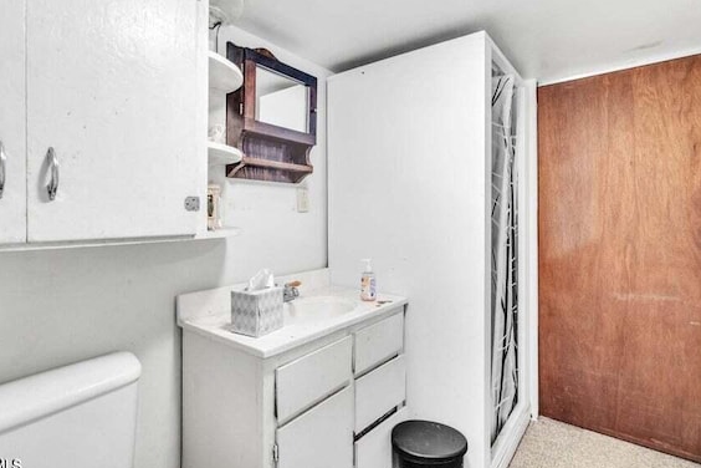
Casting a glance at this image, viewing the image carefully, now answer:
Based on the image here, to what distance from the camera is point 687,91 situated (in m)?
1.88

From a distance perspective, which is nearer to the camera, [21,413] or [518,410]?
[21,413]

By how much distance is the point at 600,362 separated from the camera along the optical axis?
215cm

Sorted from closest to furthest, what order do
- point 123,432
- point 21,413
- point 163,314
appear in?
point 21,413 → point 123,432 → point 163,314

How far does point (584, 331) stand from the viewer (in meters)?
2.19

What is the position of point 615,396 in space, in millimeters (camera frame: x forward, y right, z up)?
(2121, 1510, -920)

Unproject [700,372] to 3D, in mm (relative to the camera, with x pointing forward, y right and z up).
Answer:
(1908, 1799, -710)

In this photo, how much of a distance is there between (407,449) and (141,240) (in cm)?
132

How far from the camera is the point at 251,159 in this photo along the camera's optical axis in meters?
1.63

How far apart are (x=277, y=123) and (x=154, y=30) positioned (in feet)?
2.55

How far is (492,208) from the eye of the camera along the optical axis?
6.09 ft

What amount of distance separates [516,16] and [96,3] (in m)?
1.54

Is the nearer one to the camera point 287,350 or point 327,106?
point 287,350

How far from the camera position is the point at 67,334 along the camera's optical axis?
3.95 ft

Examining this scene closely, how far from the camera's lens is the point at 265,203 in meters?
1.81

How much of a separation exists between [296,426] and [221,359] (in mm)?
345

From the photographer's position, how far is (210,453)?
1365 mm

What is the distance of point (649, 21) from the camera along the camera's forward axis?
1581mm

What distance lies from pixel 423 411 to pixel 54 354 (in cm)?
150

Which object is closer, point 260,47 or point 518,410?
point 260,47

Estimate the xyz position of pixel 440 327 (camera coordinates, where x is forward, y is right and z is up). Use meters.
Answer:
(1.74, 0.42, -0.44)

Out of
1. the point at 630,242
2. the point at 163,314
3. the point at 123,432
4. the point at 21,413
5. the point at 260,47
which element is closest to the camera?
the point at 21,413

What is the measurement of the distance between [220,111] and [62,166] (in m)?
0.80
